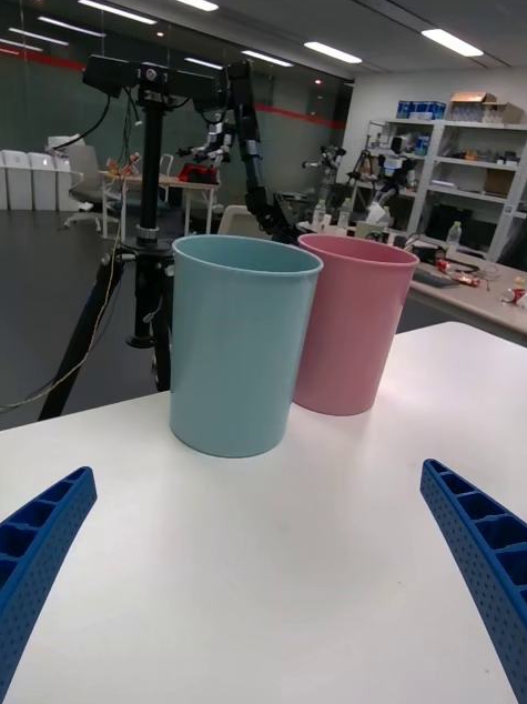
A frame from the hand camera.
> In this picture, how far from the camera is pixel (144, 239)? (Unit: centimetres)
It's 85.0 centimetres away.
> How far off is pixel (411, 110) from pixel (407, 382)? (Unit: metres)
Best guess: 7.720 metres.
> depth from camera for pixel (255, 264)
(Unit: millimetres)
548 millimetres, roughly.
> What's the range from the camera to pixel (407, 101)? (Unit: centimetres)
I'd say 703.1 centimetres.
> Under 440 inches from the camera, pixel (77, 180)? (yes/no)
yes
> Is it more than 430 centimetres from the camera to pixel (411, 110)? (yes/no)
yes
